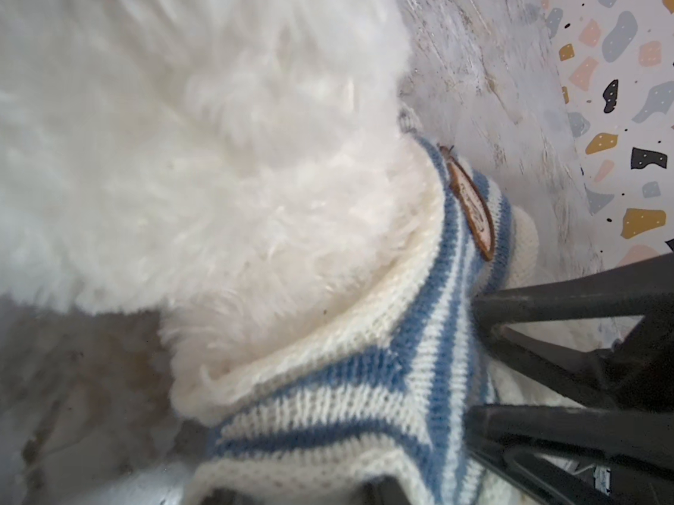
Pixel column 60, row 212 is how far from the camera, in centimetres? around 6.3 centimetres
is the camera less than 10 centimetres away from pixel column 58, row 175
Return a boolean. true
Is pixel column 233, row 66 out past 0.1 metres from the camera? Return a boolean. false
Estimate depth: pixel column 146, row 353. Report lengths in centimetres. around 12.5 centimetres
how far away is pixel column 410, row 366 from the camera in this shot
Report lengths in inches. around 3.7 inches
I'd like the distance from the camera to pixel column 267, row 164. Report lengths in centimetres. around 7.5 centimetres
